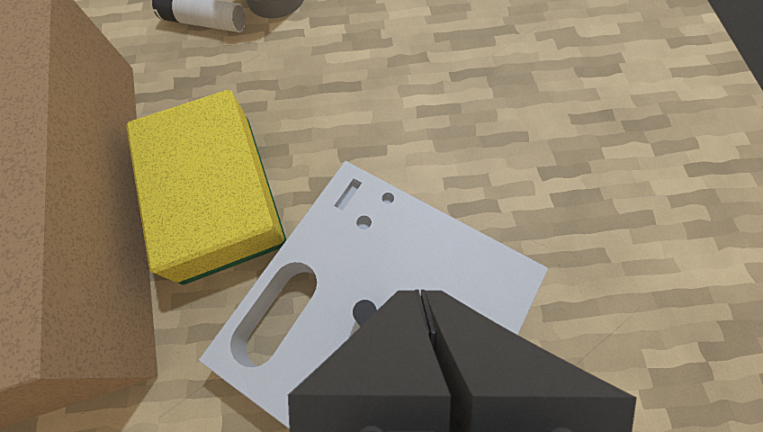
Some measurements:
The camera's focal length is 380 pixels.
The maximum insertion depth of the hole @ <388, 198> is 0.006 m.
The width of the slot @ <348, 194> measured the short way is 0.006 m.
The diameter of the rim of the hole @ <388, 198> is 0.007 m.
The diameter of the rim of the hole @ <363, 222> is 0.009 m.
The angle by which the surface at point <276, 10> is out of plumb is 0°.
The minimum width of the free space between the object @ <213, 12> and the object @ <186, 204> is 0.082 m.
